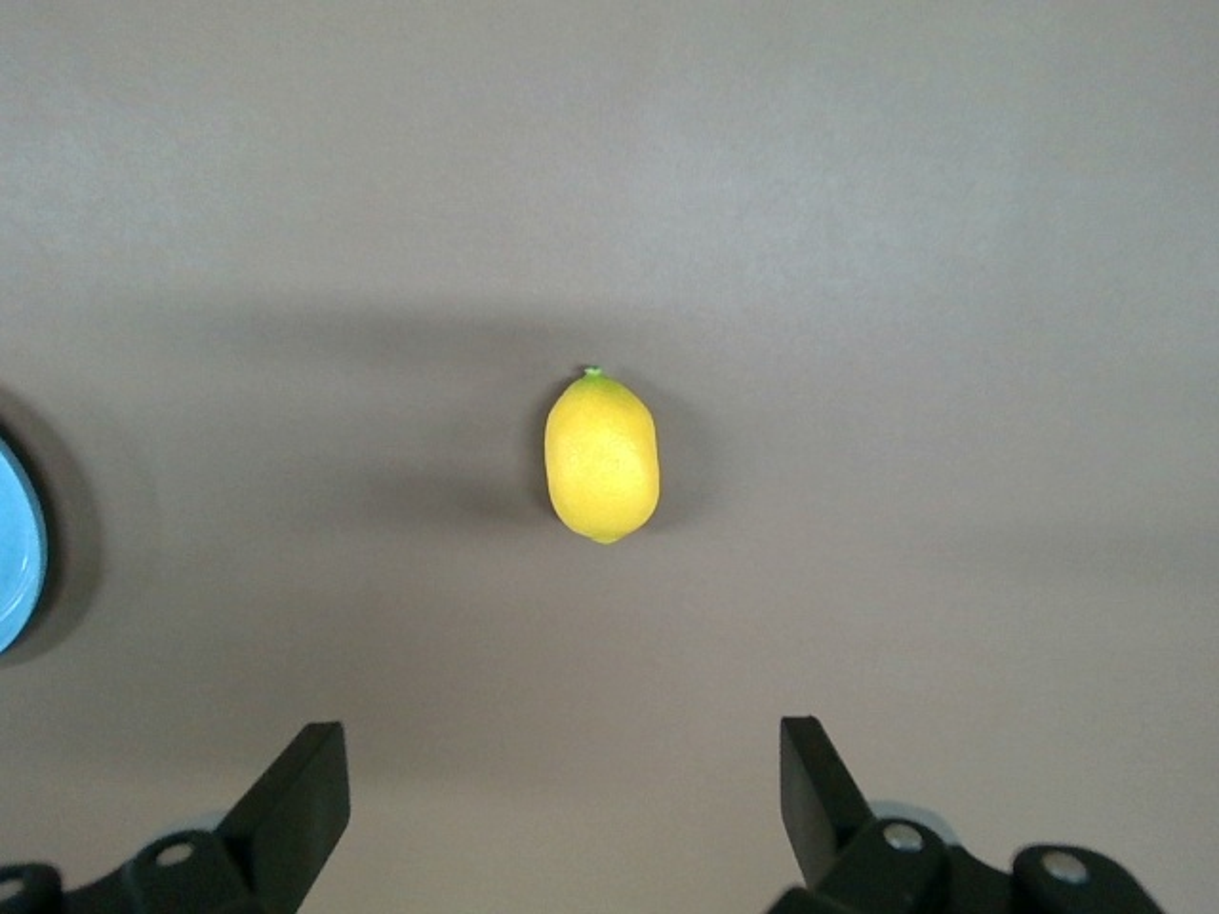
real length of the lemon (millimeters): 88
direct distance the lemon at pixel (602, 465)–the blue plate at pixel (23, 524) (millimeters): 338
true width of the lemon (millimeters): 56
